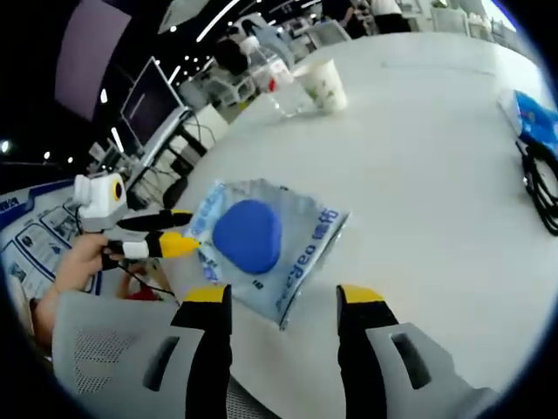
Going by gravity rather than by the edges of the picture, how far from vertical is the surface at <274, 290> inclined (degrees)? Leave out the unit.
78
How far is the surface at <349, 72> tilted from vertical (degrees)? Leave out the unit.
90
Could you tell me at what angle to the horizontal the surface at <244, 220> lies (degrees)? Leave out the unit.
6
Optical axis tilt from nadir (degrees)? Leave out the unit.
48
